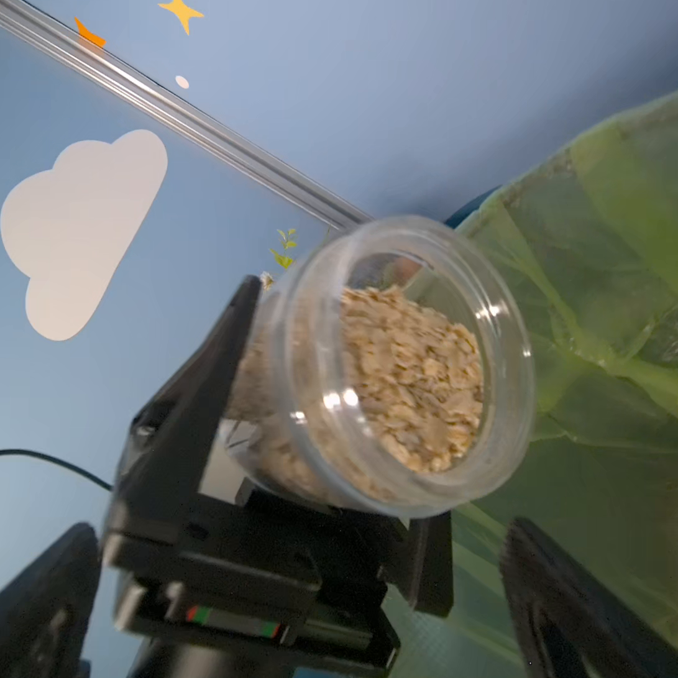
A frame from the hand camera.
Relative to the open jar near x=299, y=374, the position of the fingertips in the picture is lower.
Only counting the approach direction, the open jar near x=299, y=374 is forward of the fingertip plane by 2.7 centimetres.
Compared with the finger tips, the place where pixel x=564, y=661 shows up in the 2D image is lower.
